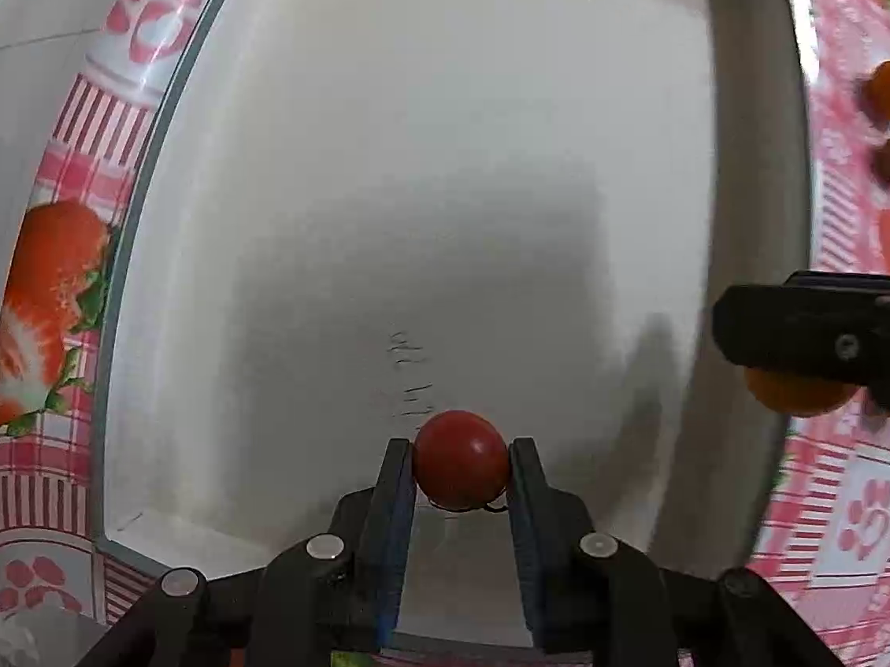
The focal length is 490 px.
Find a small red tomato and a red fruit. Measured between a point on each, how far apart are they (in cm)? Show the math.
Small red tomato: at (459, 451), depth ≈ 11.3 cm
Red fruit: at (61, 242), depth ≈ 12.4 cm
Offset in the image plane ≈ 15.0 cm
Depth offset = 12.4 − 11.3 = 1.1 cm
Distance = √(offset in the image plane² + depth offset²) = √(15.0² + 1.1²) = 15.0 cm
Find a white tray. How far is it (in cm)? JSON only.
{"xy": [480, 121], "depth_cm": 15.1}
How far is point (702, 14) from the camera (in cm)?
15.9
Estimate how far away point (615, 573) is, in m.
0.068
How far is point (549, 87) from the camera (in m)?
0.153
